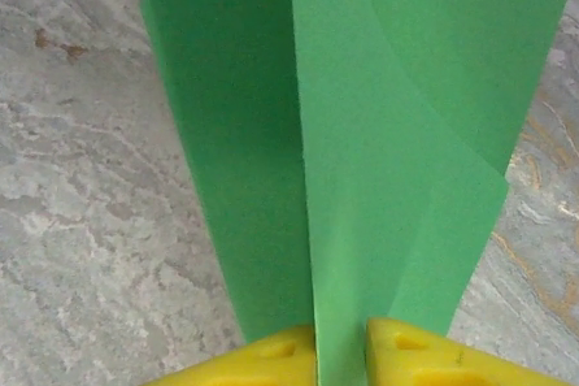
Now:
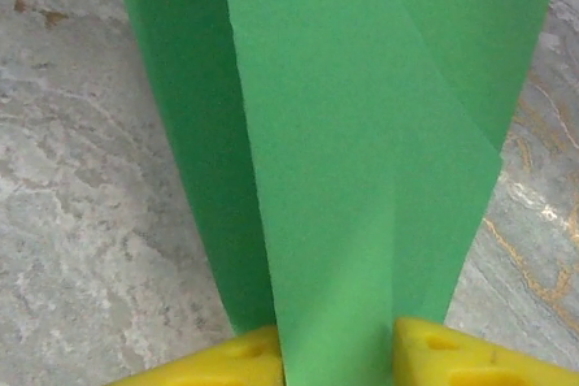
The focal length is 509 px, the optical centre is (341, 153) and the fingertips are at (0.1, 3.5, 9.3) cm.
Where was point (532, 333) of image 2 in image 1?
[543, 342]
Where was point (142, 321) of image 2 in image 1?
[178, 348]
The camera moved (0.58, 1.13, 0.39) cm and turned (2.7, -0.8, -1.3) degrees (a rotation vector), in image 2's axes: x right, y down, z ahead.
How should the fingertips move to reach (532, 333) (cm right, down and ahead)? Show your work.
Same point in image 1: (543, 342)
Lens distortion: small
With the camera's turn undone = (543, 342) rotated by (-2.7, 0.8, 1.3) degrees = (551, 376)
Shift in y = 376 - 333 = 43 px
Pixels from centre = 376 - 153 = 223 px
Depth = (focal length · move down - pixels from centre · move ahead) / shift = (509 · 1.13 - 223 · 0.39) / 43 = (575.17 - 86.97) / 43 = 488.2 / 43 = 11.4 cm
Right of the camera = (x - centre x) · depth / focal length = (532 - 341) · 11.4 / 509 = 4.3 cm
Down from the camera = (y - centre y) · depth / focal length = (333 - 153) · 11.4 / 509 = 4.0 cm
From the fingertips = (right, down, depth) - fingertips = (4.3, 4.0, 11.4) - (0.1, 3.5, 9.3) = (4.2, 0.5, 2.1) cm
Would closing now pinch that exact spot? no
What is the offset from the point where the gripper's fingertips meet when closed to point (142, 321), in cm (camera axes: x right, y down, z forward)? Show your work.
Same point in image 1: (178, 348)
Lens distortion: small
With the camera's turn undone = (178, 348) rotated by (-2.7, 0.8, 1.3) degrees = (178, 371)
Shift in y = 371 - 321 = 50 px
Pixels from centre = 371 - 153 = 218 px
Depth = (focal length · move down - pixels from centre · move ahead) / shift = (509 · 1.13 - 218 · 0.39) / 50 = (575.17 - 85.02) / 50 = 490.15 / 50 = 9.8 cm
Right of the camera = (x - centre x) · depth / focal length = (142 - 341) · 9.8 / 509 = -3.8 cm
Down from the camera = (y - centre y) · depth / focal length = (321 - 153) · 9.8 / 509 = 3.2 cm
From the fingertips = (right, down, depth) - fingertips = (-3.8, 3.2, 9.8) - (0.1, 3.5, 9.3) = (-3.9, -0.3, 0.5) cm
Would closing now pinch that exact spot? maybe
